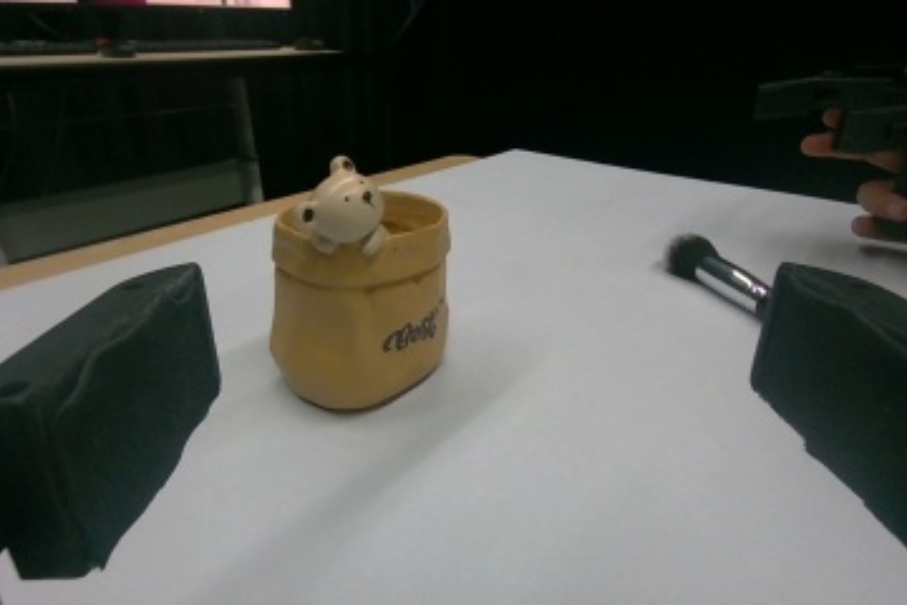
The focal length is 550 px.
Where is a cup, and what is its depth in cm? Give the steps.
Position in the image: (359, 303)
Opposite edges: (277, 282), (445, 286)
Apparent size = sqrt((445 - 277)**2 + (286 - 282)**2) = 168 px
Actual size ~ 7.3 cm
Depth = focal length * actual size / apparent size = 550 * 7.3 / 168 = 23.9 cm
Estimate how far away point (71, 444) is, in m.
0.058
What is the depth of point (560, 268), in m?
0.386
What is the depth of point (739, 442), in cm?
22.5
